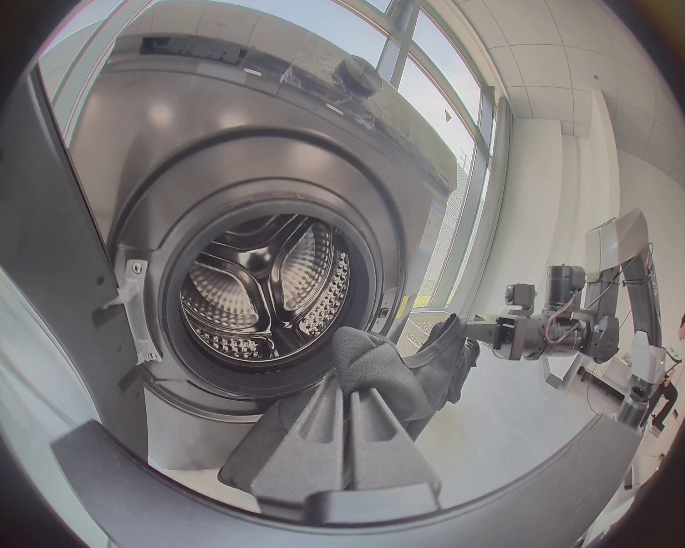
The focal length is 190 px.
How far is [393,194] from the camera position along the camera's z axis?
27.4 centimetres

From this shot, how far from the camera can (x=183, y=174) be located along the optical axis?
0.127 meters

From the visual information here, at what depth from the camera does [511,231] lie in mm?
1659

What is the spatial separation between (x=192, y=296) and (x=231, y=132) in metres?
0.443

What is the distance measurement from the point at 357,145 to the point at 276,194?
0.404ft

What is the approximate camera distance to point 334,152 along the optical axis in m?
0.201

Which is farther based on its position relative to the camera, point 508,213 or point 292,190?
point 508,213

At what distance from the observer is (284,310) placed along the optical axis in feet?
1.944

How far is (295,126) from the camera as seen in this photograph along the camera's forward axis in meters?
0.163

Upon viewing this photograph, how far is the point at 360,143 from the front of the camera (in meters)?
0.209

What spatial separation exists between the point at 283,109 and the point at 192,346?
0.324 metres

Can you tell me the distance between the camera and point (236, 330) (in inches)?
20.34

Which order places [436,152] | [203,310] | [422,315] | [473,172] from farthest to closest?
[473,172], [422,315], [203,310], [436,152]

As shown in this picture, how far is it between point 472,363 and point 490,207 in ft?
6.357

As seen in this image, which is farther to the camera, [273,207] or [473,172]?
[473,172]

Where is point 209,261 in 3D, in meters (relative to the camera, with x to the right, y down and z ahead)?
(-0.340, -0.033, 0.411)

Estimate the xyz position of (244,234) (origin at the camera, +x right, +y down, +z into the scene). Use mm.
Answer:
(-249, -100, 430)

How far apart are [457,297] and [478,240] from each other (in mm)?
678

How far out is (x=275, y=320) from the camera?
0.583 meters

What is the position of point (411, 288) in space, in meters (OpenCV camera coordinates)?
(0.154, 0.032, 0.398)

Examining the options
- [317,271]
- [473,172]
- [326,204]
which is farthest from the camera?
[473,172]

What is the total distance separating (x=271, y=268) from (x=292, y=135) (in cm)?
39.1

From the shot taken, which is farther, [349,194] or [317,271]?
[317,271]
